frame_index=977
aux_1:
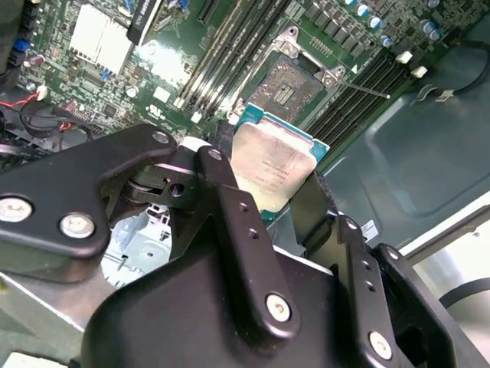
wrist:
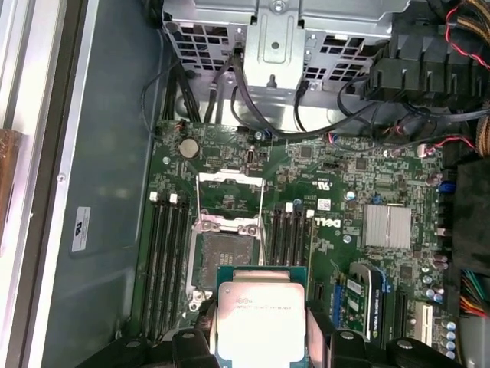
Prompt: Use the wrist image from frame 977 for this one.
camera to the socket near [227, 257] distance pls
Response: Around 30.8 centimetres.

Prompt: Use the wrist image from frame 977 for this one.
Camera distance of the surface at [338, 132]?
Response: Roughly 33.3 centimetres.

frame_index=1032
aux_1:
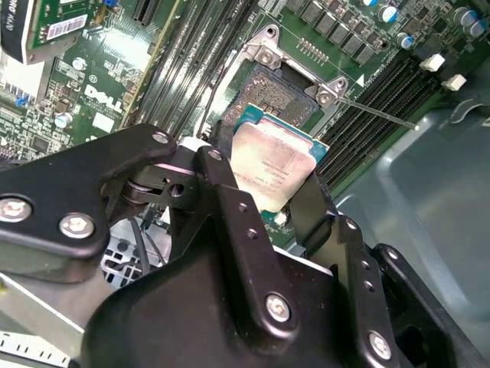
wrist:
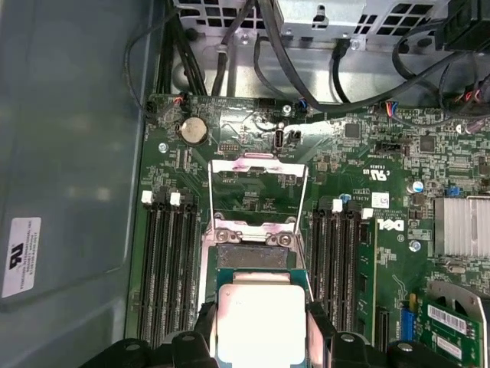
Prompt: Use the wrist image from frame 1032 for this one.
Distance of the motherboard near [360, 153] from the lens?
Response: The motherboard near [360, 153] sits about 23.4 centimetres away.

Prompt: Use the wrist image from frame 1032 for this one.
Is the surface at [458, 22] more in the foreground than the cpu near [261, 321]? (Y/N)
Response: N

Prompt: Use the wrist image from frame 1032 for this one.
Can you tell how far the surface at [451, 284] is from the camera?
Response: About 17.9 centimetres from the camera.

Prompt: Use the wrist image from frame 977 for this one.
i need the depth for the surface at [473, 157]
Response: The depth is 27.5 centimetres.

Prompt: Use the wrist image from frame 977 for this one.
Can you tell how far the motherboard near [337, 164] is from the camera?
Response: Around 31.0 centimetres.

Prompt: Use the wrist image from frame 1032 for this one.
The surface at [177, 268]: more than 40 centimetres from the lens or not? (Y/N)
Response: N

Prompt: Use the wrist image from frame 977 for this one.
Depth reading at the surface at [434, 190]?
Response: That's 31.2 centimetres.

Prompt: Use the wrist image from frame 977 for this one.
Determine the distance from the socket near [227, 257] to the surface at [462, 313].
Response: My estimate is 23.0 centimetres.

